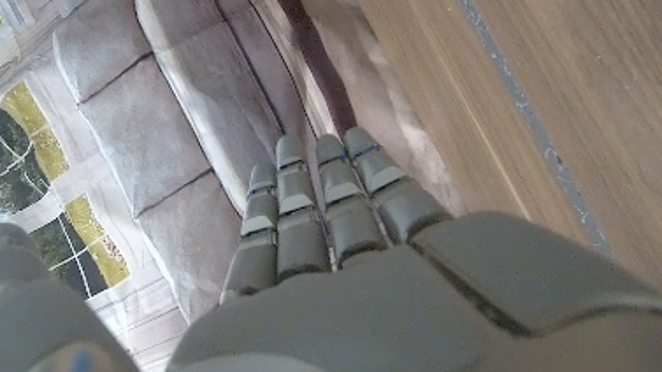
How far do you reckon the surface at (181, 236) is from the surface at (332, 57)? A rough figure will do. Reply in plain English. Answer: It's about 34 cm.
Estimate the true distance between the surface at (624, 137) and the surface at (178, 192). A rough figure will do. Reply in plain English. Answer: About 50 cm, straight-line.
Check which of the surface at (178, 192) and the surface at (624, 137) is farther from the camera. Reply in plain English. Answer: The surface at (178, 192), I'd say.
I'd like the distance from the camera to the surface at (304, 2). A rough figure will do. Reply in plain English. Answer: Maybe 60 cm.
